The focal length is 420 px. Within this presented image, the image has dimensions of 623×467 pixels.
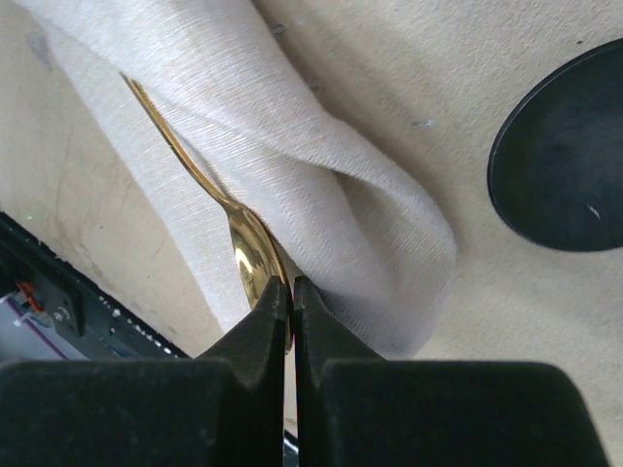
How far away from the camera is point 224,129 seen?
0.120 m

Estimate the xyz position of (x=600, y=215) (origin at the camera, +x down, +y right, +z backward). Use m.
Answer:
(-0.004, 0.070, -0.105)

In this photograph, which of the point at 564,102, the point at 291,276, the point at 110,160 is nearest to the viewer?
the point at 564,102

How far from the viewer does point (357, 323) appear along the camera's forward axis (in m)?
0.137

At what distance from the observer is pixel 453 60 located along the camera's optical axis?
0.115 metres

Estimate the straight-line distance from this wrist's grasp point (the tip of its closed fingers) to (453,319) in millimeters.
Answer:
64

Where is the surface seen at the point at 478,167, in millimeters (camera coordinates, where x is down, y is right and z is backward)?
(-19, 49, -126)

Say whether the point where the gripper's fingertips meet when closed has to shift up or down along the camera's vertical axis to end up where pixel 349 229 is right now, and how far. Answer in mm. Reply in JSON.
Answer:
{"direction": "up", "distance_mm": 19}

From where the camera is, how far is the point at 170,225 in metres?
0.174

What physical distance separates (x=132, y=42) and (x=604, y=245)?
0.137 metres

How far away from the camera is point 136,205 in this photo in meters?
0.230

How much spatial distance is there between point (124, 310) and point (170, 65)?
0.829 ft

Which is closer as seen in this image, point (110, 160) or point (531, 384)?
point (531, 384)

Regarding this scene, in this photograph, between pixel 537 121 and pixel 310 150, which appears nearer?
pixel 537 121

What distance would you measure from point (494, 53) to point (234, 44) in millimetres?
68

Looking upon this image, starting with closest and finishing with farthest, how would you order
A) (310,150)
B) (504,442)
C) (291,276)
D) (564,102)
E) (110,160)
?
(504,442) < (564,102) < (310,150) < (291,276) < (110,160)

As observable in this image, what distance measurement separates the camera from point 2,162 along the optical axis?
28.9 cm

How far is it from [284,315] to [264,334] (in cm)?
1.6

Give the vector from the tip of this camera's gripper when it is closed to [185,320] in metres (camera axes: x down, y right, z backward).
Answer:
(0.040, -0.076, -0.126)

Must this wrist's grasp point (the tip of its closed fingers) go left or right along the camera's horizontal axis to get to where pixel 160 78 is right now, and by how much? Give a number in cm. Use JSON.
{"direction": "left", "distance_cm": 3.6}

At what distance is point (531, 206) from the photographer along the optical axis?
4.12 inches

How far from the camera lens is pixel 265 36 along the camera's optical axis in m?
0.119

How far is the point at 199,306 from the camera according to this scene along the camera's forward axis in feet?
0.840

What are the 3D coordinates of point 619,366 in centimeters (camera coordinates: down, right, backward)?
(4.3, 9.9, -13.8)

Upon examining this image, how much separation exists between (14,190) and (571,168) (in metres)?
0.349

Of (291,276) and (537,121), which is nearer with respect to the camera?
(537,121)

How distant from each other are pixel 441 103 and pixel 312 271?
0.062m
